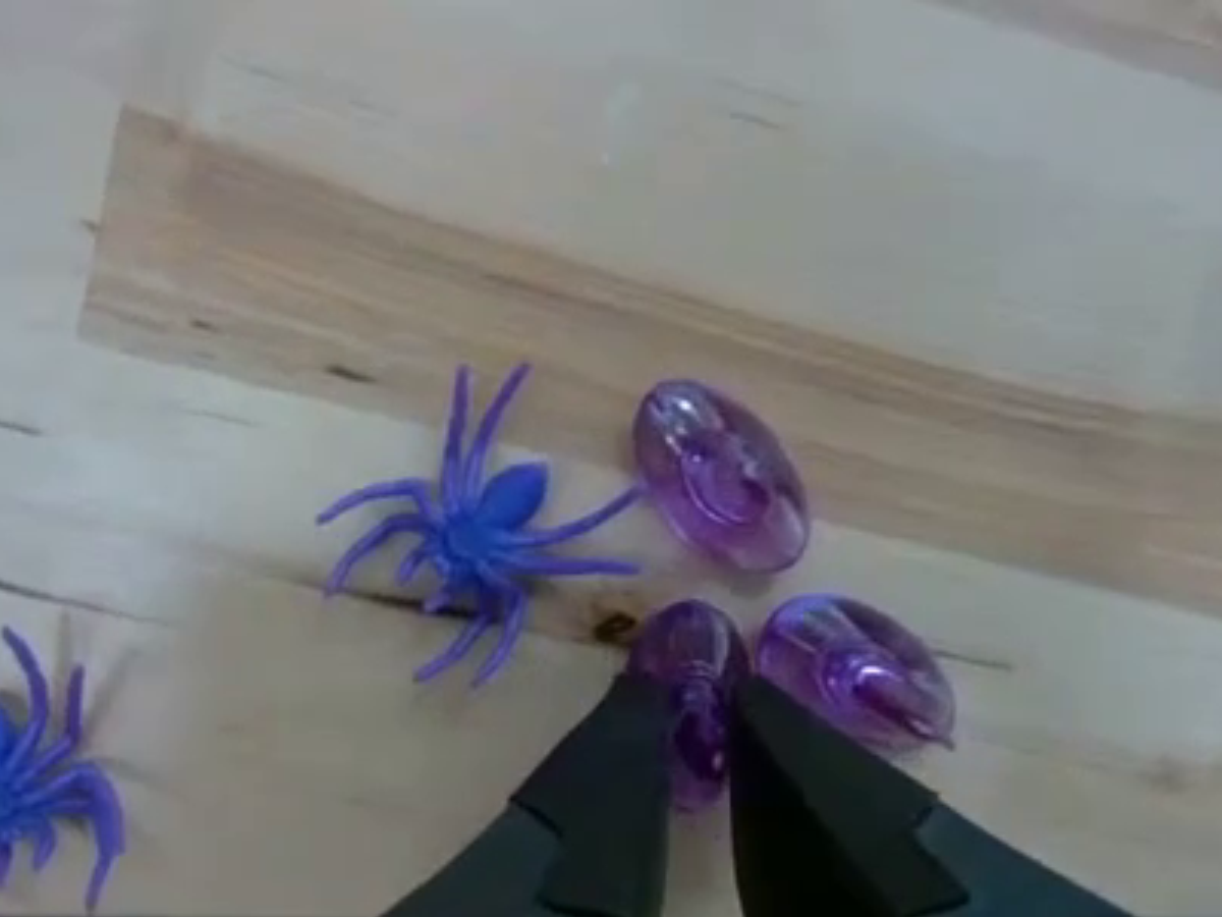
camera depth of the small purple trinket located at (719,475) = 105 millimeters
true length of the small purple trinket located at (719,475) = 24 millimeters
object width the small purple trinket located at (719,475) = 14 millimeters
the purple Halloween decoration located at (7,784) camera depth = 108 millimeters
